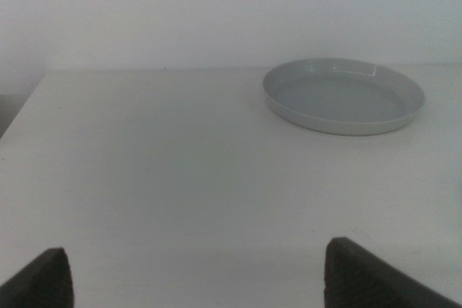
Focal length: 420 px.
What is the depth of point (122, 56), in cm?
61.4
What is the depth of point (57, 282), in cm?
10.5
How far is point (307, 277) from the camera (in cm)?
29.4
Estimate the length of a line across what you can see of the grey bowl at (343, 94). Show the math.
True size ≈ 18.3 cm
Edge pixels: (263, 85), (419, 107)
Apparent size = √((419 − 263)² + (107 − 85)²) = 158 px
